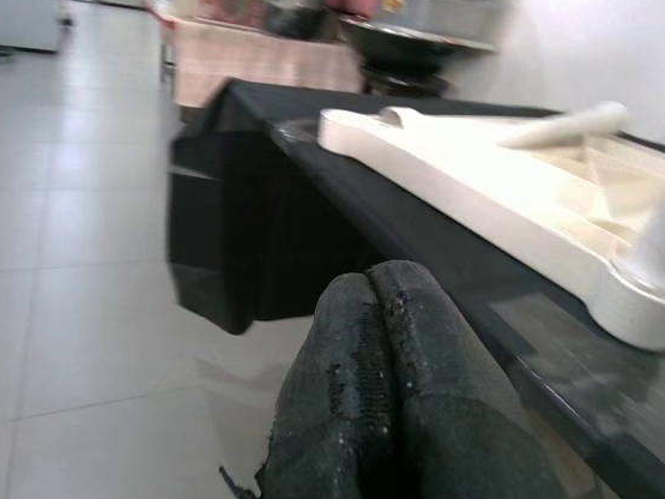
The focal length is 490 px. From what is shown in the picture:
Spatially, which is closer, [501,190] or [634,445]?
[634,445]

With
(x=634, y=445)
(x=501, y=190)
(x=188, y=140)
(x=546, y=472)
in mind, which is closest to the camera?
(x=546, y=472)

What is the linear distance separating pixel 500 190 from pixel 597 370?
183 mm

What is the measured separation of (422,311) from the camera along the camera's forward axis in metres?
0.07

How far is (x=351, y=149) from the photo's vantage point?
19.86 inches

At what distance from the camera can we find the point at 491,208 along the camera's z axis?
1.270 ft

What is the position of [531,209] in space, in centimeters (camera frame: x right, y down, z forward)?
(15.8, -3.2, 38.2)

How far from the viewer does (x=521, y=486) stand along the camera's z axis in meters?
0.07

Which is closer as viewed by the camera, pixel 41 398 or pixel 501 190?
pixel 501 190

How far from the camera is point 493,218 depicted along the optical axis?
388mm

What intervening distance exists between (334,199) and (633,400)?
0.28 metres

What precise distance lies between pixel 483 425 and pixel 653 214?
287 millimetres

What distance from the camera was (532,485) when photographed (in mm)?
67

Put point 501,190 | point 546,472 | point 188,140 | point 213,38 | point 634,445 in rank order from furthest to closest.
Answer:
1. point 213,38
2. point 188,140
3. point 501,190
4. point 634,445
5. point 546,472

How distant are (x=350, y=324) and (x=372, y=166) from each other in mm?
434

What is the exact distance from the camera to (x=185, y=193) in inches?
30.71

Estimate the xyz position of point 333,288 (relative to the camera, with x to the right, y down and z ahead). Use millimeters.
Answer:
(0, 7, 88)

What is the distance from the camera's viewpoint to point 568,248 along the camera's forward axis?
0.34 meters

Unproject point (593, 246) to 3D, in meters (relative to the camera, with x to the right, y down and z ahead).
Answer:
(0.184, -0.002, 0.338)

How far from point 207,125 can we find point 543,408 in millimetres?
626

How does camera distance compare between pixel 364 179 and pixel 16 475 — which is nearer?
pixel 364 179

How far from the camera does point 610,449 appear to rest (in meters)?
0.23

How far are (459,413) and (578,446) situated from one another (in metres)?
0.21
